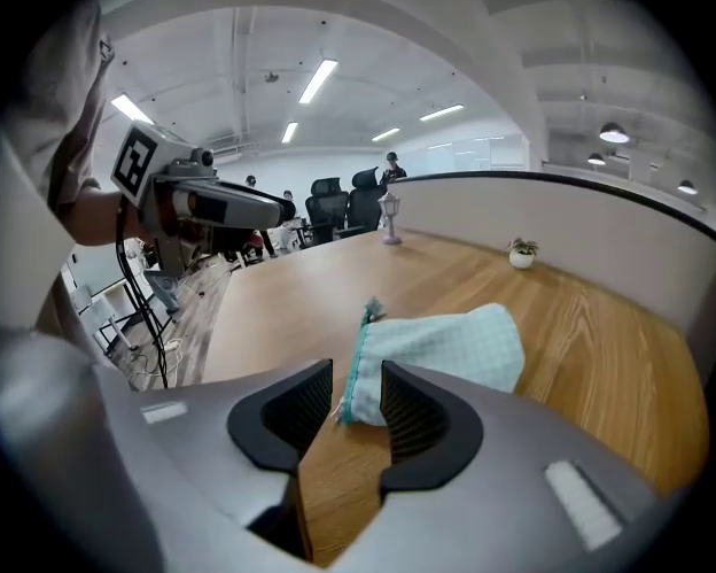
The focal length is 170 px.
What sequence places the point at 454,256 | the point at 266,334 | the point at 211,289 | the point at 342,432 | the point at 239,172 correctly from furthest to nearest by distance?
the point at 239,172 > the point at 211,289 > the point at 454,256 > the point at 266,334 > the point at 342,432

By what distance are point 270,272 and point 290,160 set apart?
19.122 feet

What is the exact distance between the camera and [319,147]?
458.6cm

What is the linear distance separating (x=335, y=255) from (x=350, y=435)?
54.3 cm

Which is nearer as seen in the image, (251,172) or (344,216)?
(344,216)

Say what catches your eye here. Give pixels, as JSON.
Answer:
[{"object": "pouch", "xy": [452, 349]}]

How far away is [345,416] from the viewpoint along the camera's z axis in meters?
0.150

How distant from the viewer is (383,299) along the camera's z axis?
0.339 meters

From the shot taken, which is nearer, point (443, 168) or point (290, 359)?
point (290, 359)

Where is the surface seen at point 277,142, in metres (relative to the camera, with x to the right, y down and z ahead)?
(-2.476, -4.325, 4.004)

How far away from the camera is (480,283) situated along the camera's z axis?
1.094 feet

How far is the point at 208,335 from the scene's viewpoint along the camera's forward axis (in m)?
1.464

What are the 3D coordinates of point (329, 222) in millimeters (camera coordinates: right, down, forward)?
(-292, -664, 1704)

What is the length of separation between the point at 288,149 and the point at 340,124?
1836mm

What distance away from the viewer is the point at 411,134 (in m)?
4.511

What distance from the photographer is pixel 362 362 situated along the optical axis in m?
0.192

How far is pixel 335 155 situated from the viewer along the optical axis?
493.9 cm

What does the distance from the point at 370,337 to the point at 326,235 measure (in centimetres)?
161.6
